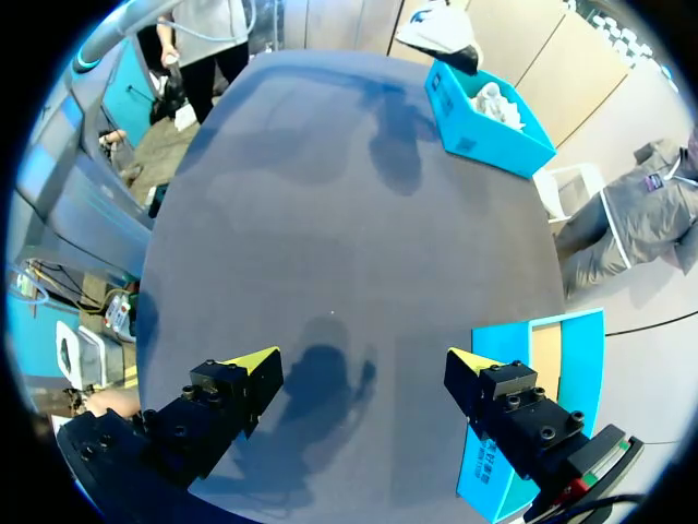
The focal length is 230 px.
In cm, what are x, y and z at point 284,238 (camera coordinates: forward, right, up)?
(36.5, -13.4, 5.0)

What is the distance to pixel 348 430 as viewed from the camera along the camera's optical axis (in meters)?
0.30

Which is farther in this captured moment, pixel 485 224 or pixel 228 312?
pixel 485 224

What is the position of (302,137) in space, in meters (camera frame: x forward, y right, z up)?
(0.432, -0.135, 0.288)

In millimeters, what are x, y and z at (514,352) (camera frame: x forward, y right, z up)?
(257, 210, -117)

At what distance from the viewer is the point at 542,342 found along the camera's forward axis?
0.38 meters

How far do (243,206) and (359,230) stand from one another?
218 millimetres

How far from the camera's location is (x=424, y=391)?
1.082 ft

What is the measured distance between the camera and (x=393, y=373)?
0.33 m

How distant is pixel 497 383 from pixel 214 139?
2.099ft

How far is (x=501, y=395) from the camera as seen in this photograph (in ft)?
0.21

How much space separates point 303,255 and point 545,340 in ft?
1.78

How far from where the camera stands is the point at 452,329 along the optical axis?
36.5 centimetres

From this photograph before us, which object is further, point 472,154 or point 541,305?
point 472,154

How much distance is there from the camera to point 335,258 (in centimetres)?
36.9

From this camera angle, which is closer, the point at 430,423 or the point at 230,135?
the point at 430,423

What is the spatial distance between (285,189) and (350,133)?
0.20 metres

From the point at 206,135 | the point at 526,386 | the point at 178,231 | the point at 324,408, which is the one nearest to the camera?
the point at 526,386

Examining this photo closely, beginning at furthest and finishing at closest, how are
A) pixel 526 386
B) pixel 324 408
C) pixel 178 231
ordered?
1. pixel 178 231
2. pixel 324 408
3. pixel 526 386

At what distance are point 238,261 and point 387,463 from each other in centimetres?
42.6

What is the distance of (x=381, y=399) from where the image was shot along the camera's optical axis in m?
0.32

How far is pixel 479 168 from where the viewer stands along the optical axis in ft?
1.60

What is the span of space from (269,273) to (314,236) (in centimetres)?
9.6
